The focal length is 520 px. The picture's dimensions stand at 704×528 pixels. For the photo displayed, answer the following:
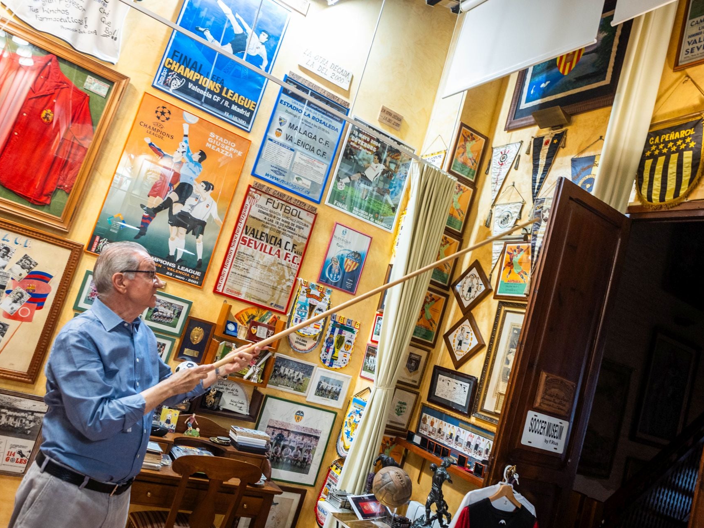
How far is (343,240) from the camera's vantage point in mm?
4687

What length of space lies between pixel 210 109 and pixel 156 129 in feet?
1.49

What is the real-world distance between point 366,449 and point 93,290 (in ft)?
7.75

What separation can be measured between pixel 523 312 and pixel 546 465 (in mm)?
1203

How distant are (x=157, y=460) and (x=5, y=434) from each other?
1051 mm

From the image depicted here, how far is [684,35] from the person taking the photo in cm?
362

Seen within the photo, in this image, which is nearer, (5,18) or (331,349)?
(5,18)

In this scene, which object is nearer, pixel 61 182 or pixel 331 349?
pixel 61 182

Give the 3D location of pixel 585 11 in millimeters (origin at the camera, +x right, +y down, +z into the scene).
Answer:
(1462, -1581, 3323)

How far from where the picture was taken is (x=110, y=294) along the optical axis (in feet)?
7.10

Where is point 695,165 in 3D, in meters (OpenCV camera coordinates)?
(2.12, -0.61, 3.29)

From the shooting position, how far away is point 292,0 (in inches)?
174

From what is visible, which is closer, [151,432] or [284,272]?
[151,432]

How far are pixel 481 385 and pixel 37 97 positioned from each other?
12.5ft

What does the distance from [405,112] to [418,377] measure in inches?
98.9

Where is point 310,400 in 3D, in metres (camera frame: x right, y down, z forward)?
(-0.36, 1.17, 4.49)

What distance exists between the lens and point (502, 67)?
3869 millimetres

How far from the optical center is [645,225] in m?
4.58

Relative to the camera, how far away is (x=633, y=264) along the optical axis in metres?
4.98

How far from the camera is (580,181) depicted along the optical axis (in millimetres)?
4000

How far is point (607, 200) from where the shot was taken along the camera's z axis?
348 cm
